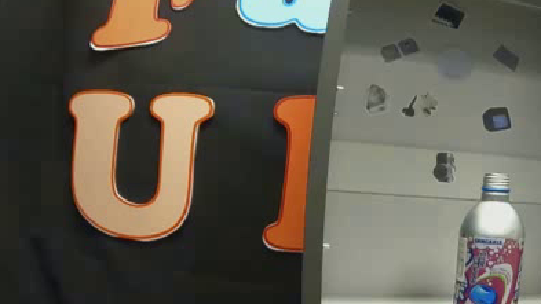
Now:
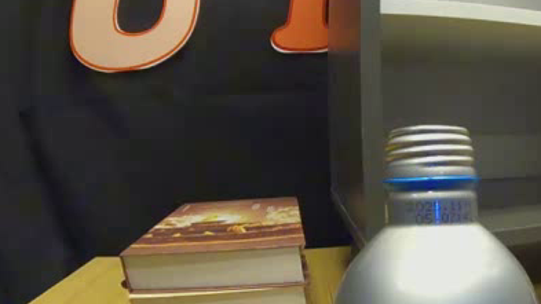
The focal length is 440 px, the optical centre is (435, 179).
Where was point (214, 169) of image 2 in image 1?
out of view
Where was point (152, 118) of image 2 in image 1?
[154, 286]
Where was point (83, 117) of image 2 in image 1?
[90, 270]
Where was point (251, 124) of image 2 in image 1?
out of view
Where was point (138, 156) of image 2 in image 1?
out of view
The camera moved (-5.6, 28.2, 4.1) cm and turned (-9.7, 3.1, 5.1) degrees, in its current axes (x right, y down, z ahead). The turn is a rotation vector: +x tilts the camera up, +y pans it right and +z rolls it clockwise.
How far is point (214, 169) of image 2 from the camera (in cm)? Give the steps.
Same point in image 1: out of view, so can't triangulate
Depth by eye ≈ 69.7 cm
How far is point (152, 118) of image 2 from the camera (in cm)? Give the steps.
Same point in image 1: (154, 286)
Lens distortion: too large to triangulate
Depth by eye ≈ 65.2 cm
